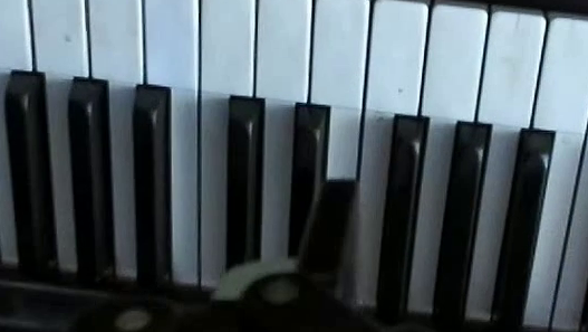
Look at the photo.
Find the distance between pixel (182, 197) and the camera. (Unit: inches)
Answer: Pixel (182, 197) sits about 14.8 inches away.
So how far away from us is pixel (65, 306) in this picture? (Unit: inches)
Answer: Somewhere near 15.3 inches.
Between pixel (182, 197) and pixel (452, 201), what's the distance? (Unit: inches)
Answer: It comes to 4.7 inches.
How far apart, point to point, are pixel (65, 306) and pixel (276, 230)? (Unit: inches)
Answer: Around 4.0 inches.
